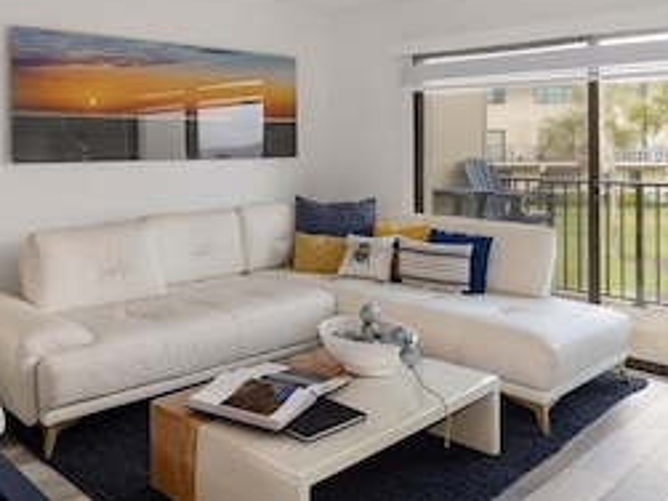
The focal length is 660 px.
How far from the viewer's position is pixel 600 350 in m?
3.60

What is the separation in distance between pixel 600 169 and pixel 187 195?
2.51 metres

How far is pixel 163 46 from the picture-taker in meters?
3.90

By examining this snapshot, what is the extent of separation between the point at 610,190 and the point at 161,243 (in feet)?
9.72

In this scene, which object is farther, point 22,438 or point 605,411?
point 605,411

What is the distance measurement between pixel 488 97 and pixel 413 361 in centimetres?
256

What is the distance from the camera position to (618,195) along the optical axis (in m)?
4.89

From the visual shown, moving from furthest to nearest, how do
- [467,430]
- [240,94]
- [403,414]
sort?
[240,94] > [467,430] > [403,414]

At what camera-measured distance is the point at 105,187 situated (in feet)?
12.4

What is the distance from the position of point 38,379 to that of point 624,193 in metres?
3.93

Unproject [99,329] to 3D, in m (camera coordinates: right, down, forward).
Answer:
(-1.08, 0.35, 2.90)

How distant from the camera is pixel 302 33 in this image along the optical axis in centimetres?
490

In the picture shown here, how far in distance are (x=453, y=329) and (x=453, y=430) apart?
536mm

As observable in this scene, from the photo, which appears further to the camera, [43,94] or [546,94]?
[546,94]

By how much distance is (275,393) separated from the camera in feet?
7.82

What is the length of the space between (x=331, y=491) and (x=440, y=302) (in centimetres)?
135

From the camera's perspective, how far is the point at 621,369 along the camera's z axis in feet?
13.1

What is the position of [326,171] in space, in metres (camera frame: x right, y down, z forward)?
(-0.12, -0.65, 5.29)

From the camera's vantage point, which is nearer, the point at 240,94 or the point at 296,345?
the point at 296,345

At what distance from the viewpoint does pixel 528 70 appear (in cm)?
424

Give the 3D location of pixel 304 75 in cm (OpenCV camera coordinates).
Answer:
(-26, -136, 499)

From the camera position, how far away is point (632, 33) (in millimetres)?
3941

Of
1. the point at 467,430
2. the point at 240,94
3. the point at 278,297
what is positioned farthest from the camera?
the point at 240,94
